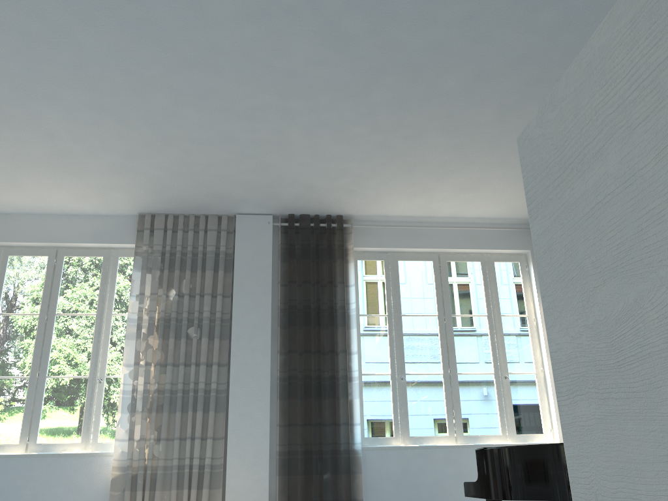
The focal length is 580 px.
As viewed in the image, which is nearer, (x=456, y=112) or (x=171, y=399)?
(x=456, y=112)

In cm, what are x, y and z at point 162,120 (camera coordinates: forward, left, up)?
(438, 130, 104)

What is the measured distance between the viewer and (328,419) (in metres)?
5.43

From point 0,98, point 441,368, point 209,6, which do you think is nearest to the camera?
point 209,6

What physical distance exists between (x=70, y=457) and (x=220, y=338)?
5.41 ft

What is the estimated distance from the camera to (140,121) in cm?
439

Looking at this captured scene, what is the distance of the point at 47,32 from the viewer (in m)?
3.50

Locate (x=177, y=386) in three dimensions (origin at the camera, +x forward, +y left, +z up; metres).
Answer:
(5.37, 1.45, -1.19)

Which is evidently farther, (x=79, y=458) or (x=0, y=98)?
(x=79, y=458)

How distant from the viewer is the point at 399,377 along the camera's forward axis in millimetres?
5748

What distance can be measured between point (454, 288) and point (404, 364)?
1004 millimetres

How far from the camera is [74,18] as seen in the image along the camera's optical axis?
340cm

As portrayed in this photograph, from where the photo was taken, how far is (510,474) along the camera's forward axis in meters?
3.36

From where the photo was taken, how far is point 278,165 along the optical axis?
507cm

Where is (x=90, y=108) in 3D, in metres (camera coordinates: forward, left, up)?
(4.22, 1.78, 1.09)

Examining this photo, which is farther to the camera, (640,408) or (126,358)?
(126,358)

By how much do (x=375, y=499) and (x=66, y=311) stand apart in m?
3.45

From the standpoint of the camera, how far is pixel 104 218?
592cm

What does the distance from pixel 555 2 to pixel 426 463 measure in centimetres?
399

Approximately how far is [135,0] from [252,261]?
2.95 m

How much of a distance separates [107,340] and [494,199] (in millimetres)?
4051

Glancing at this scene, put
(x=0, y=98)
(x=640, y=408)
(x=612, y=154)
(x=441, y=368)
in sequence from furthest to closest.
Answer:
1. (x=441, y=368)
2. (x=0, y=98)
3. (x=612, y=154)
4. (x=640, y=408)

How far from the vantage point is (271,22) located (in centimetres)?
346
